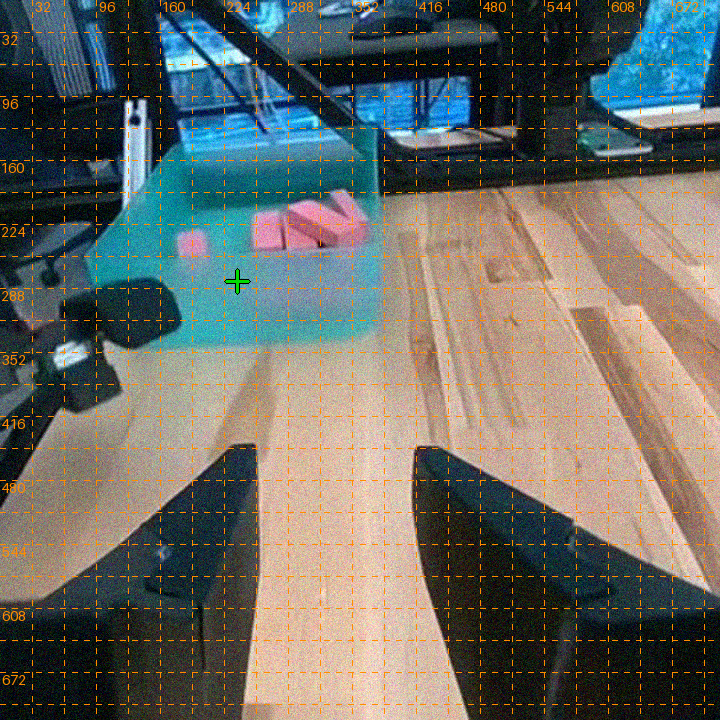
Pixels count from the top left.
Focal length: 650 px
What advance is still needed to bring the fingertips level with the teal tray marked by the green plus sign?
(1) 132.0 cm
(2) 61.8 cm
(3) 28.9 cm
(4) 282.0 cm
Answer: 3
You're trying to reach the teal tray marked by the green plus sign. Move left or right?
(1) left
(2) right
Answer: 1
